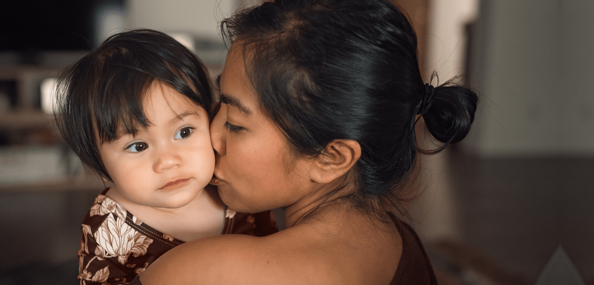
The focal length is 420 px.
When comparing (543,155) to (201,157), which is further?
(543,155)

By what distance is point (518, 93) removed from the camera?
457cm

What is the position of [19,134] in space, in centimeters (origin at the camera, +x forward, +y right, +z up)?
(335, -223, 7)

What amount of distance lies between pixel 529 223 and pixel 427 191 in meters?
0.77

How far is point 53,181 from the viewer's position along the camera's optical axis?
3318 mm

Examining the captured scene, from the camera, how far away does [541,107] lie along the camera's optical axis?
4.62 m

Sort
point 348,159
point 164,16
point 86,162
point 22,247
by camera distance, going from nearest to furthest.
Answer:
point 348,159
point 86,162
point 22,247
point 164,16

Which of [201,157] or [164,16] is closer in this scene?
[201,157]

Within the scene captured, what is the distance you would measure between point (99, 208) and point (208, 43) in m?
3.14

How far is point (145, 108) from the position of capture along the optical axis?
0.74 metres

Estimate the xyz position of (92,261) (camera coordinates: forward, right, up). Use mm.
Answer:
(791, -388, -227)

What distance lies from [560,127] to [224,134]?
5016 mm

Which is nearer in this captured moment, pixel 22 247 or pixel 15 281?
pixel 15 281

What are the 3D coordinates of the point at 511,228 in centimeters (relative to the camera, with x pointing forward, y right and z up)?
(244, 126, -50)

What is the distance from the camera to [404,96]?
0.71m

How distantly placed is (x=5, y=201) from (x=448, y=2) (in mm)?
5558

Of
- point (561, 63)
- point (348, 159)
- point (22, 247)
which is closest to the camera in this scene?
point (348, 159)

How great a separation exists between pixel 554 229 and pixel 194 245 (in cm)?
251

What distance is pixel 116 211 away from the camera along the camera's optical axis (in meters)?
0.83

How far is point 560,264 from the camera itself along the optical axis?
1.29m

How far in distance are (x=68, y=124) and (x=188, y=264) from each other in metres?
0.43

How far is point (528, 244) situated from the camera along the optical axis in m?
2.21

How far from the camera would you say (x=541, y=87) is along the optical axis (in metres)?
4.55
